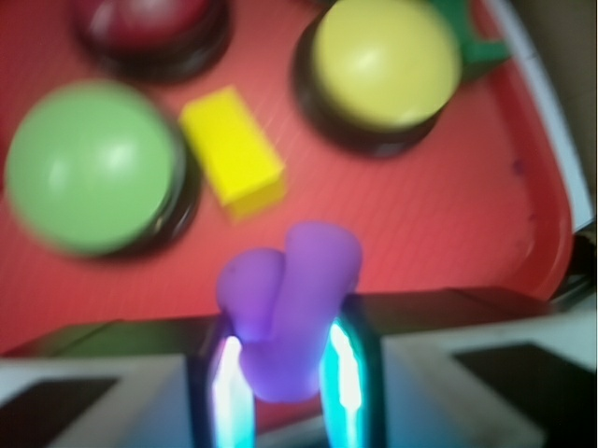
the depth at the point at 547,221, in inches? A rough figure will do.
7 in
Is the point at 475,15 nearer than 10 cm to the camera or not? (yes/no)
no
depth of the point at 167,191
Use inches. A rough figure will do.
5 in
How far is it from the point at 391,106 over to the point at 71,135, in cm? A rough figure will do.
14 cm
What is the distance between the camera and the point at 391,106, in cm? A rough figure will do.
14 cm
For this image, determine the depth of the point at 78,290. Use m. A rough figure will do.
0.15 m
